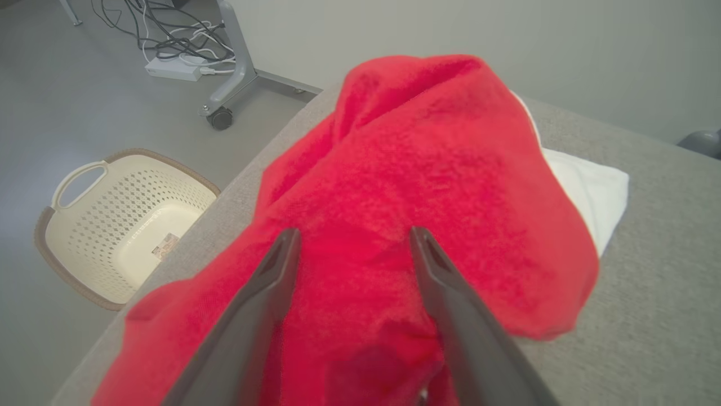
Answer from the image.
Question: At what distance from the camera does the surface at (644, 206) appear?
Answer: 18.4 cm

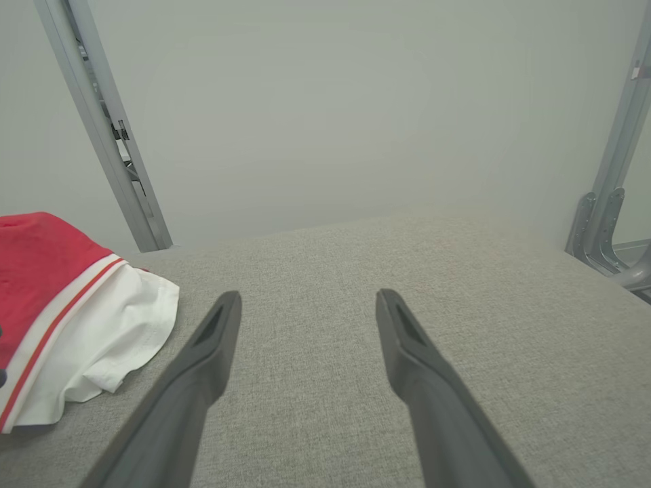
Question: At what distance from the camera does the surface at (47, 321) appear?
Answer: 20.8 cm

